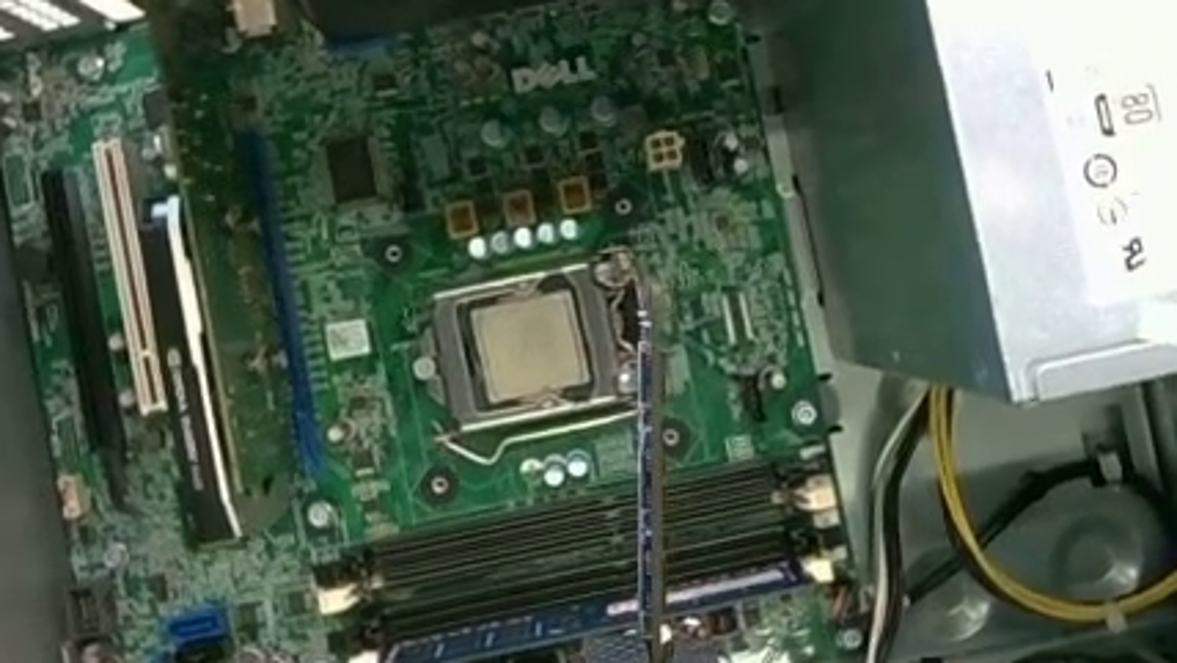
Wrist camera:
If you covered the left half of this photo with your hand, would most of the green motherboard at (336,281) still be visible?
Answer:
no
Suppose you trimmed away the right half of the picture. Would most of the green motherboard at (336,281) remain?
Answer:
yes
